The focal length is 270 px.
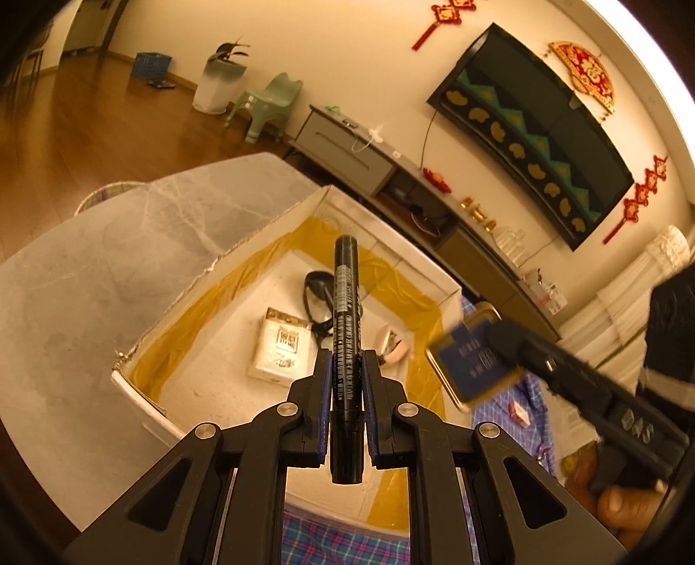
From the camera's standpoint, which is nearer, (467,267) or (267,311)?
(267,311)

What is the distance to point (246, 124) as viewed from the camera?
1681mm

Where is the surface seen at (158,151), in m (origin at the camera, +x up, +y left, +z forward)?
(0.707, 0.957, 1.007)

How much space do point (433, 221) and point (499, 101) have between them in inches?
36.19

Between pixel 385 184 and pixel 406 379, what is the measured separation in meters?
1.331

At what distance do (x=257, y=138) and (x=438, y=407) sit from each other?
196.4 centimetres

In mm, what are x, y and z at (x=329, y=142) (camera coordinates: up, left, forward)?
(843, 80, 1389)

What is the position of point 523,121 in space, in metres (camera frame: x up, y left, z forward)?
(0.990, -1.063, 1.089)

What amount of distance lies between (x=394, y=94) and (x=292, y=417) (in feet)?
6.069

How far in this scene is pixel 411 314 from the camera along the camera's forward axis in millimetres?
374

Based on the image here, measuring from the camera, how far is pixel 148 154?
0.955 meters

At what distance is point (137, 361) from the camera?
0.106 m

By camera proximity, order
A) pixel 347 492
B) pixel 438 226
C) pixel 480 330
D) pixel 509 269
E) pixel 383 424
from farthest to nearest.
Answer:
pixel 438 226 → pixel 509 269 → pixel 347 492 → pixel 480 330 → pixel 383 424

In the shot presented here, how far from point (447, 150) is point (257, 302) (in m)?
1.653

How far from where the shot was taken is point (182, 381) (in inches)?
7.52

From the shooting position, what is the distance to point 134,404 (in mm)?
84

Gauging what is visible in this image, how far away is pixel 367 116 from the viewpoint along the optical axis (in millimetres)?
1498

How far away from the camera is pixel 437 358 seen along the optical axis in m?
0.134

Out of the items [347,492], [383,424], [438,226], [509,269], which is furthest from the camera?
[438,226]

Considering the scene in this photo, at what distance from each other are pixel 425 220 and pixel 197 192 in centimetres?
147.4

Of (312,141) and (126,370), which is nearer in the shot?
(126,370)

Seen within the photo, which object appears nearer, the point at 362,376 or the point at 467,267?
the point at 362,376

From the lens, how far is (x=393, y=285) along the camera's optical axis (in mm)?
357
